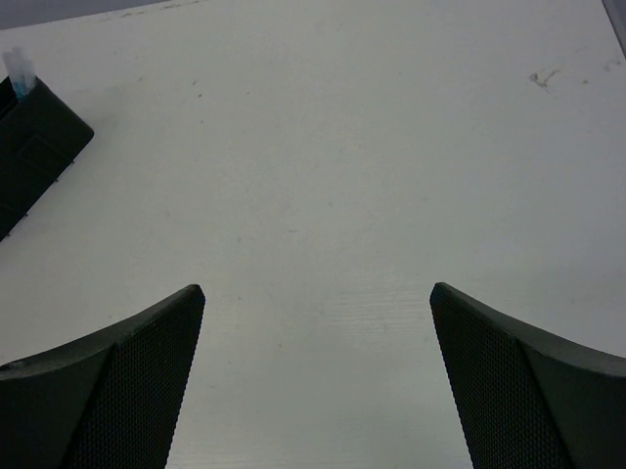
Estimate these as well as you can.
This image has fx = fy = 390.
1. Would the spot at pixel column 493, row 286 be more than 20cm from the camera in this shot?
yes
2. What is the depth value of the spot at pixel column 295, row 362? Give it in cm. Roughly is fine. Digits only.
38
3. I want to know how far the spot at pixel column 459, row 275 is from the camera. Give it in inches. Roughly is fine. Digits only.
15
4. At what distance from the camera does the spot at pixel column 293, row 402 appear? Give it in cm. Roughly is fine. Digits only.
37
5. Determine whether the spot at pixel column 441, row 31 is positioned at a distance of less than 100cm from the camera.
yes
